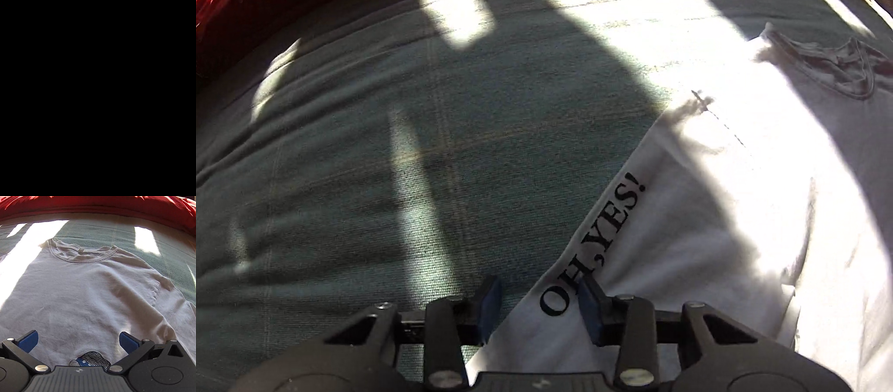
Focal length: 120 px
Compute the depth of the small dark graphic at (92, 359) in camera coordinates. ~16.9 cm
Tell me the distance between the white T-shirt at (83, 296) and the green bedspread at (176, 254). ~35.8 cm
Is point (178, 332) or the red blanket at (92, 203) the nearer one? point (178, 332)
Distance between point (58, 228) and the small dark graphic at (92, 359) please ~45.0 cm
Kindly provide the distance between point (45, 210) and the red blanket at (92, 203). ~25.8 cm
